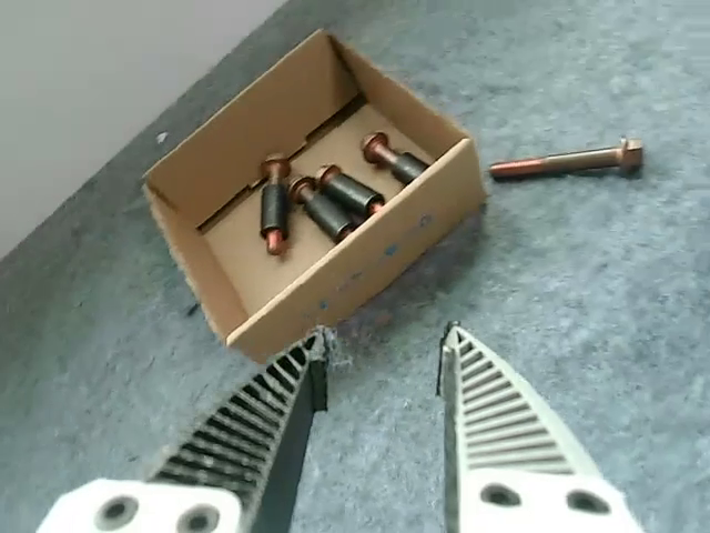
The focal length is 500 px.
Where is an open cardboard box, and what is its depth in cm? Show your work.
Location: (367, 252)
Edge pixels: (192, 290), (420, 99)
Size in the image = sqrt((420 - 192)^2 + (290 - 99)^2) = 297 px
True size ≈ 15.8 cm
Distance from the camera = focal length * true size / size in the image = 500 * 15.8 / 297 = 26.6 cm
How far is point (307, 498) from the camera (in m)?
0.245
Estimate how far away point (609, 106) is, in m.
0.276
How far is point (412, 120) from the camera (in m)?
0.292
